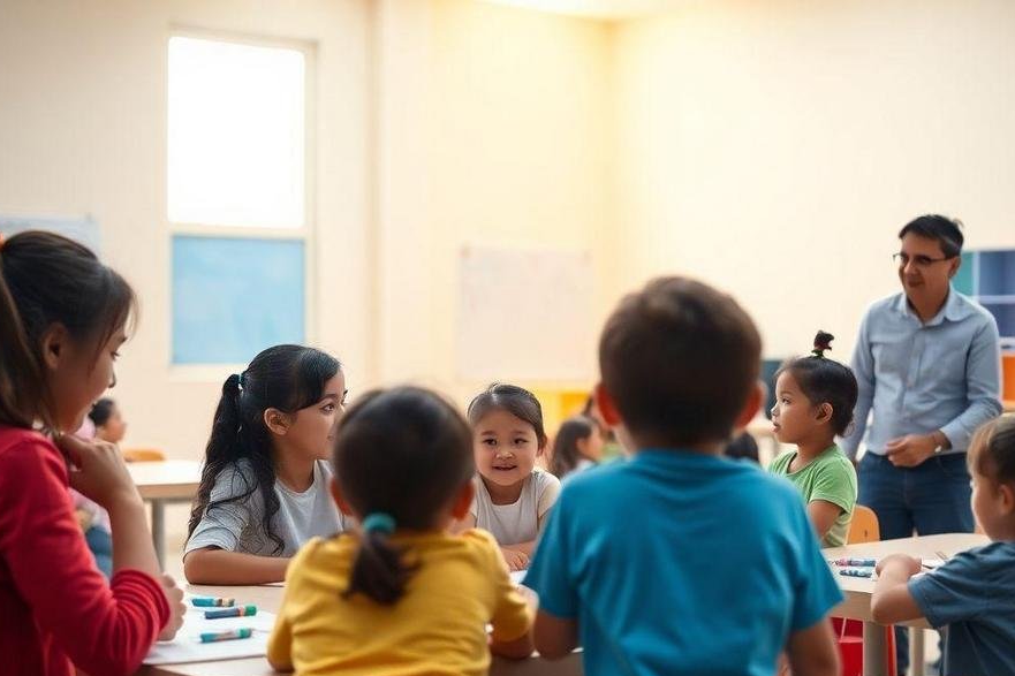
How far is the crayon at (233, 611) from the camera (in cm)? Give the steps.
Opposite edges: (203, 613), (258, 610)
Real size ~ 8.5 cm
Apparent size = sqrt((258 - 203)**2 + (613 - 610)**2) = 55 px
Focal length ~ 1440 px
Depth = focal length * real size / apparent size = 1440 * 8.5 / 55 = 222.5 cm
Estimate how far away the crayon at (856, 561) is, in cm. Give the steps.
Opposite edges: (830, 561), (876, 562)
Real size ~ 9.2 cm
Apparent size = sqrt((876 - 830)**2 + (562 - 561)**2) = 46 px
Depth = focal length * real size / apparent size = 1440 * 9.2 / 46 = 288.0 cm
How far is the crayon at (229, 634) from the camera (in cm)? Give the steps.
Opposite edges: (199, 638), (253, 631)
Real size ~ 7.7 cm
Apparent size = sqrt((253 - 199)**2 + (638 - 631)**2) = 54 px
Depth = focal length * real size / apparent size = 1440 * 7.7 / 54 = 205.3 cm
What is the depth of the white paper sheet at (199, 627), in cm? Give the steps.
Opposite edges: (152, 646), (267, 638)
Real size ~ 16.1 cm
Apparent size = sqrt((267 - 152)**2 + (646 - 638)**2) = 115 px
Depth = focal length * real size / apparent size = 1440 * 16.1 / 115 = 201.6 cm
